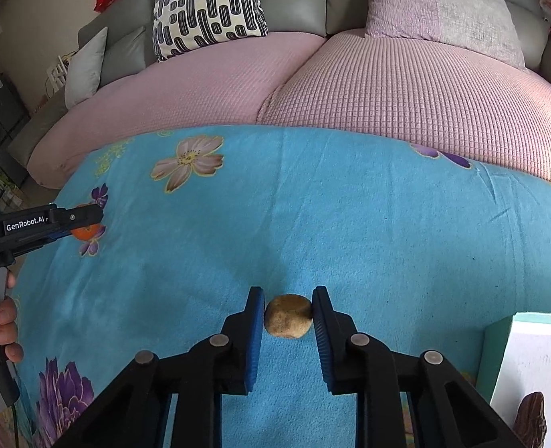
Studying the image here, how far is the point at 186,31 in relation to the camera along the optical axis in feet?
1.675

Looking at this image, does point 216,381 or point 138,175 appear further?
point 138,175

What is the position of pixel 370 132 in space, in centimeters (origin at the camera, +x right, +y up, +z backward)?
(10.3, 10.1, -24.1)

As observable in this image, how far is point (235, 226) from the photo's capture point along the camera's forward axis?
0.595ft

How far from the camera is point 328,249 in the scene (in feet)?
0.509

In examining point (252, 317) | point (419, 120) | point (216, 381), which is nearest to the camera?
point (216, 381)

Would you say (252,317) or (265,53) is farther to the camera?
(265,53)

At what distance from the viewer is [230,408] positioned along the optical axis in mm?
112

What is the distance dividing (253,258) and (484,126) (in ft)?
0.955

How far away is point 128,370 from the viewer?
57 mm

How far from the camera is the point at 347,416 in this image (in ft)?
0.323

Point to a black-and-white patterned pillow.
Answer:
[210, 3]

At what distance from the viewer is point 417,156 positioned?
180 millimetres

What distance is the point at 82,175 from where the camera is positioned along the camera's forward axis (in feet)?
0.986

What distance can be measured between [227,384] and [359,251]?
0.377 ft

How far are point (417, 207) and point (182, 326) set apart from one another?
183 millimetres

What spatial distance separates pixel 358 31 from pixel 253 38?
0.912 ft

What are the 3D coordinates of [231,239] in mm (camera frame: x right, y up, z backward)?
(-32, -11, -176)
